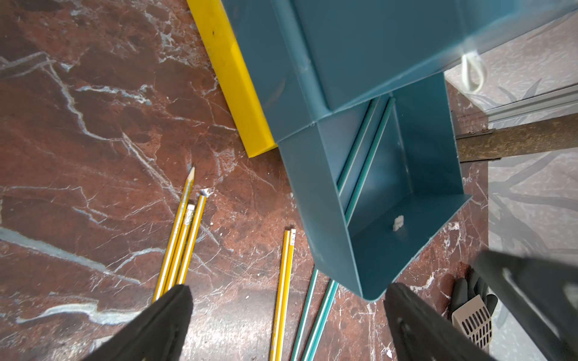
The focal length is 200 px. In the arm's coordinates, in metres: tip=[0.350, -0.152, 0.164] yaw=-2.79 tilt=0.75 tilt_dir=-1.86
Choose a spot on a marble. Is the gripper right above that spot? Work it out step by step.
Marble: at (115, 113)
Spot straight below the gripper: (221, 242)
Error right in the image ~ -0.102 m
Error up in the image ~ 0.120 m
Image right, in the arm's axes = (cos(yaw), sin(yaw)) = (cos(-2.79), sin(-2.79)) = (-0.939, -0.344)
Image up, in the arm's axes = (-sin(yaw), cos(yaw)) = (0.344, -0.939)
Move = error right * image right + error up * image up = -0.102 * (-0.939, -0.344) + 0.120 * (0.344, -0.939) = (0.137, -0.078) m
New position = tip + move = (0.350, -0.152) + (0.137, -0.078) = (0.487, -0.230) m
Distance to move = sqrt(0.137**2 + (-0.078)**2) = 0.158 m
Lined up (within 0.02 m)? 0.158 >= 0.02, so no
